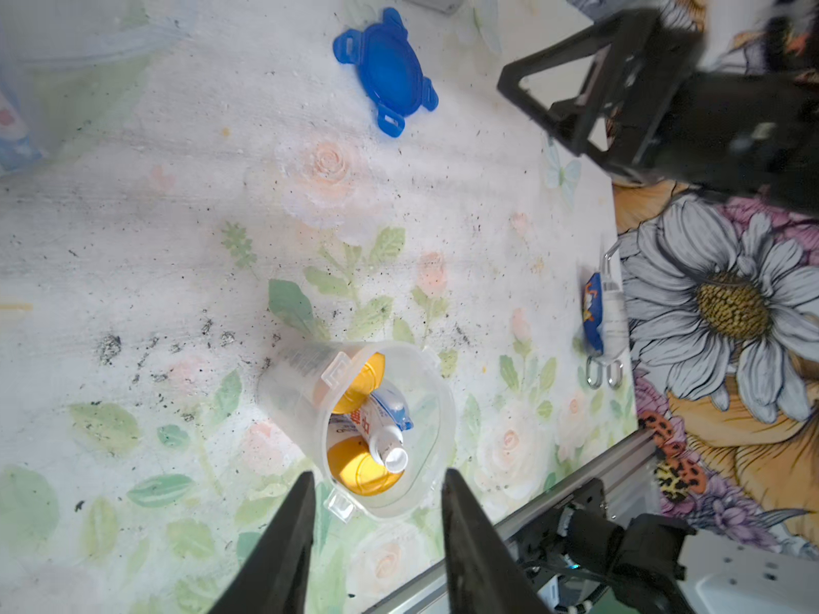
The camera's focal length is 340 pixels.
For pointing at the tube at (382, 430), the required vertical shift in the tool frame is down.
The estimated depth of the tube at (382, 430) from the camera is 16.4 centimeters.
